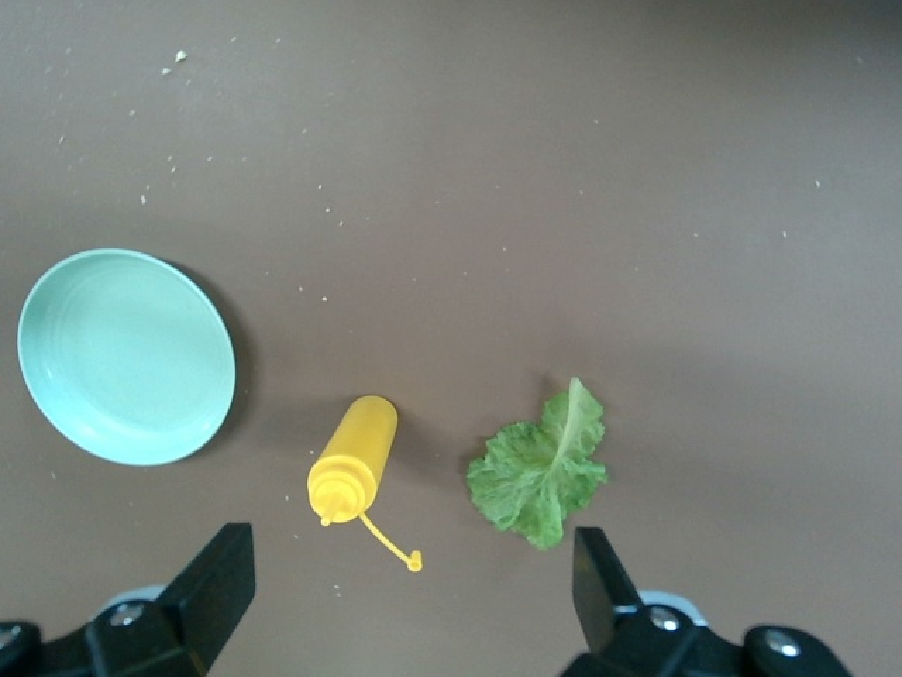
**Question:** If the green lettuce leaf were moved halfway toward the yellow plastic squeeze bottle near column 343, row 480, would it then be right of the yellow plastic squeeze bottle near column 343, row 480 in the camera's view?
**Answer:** Yes.

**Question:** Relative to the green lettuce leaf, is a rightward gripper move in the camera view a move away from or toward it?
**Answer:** Toward.

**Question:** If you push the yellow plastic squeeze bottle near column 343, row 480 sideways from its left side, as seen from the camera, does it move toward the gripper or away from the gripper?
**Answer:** Toward the gripper.

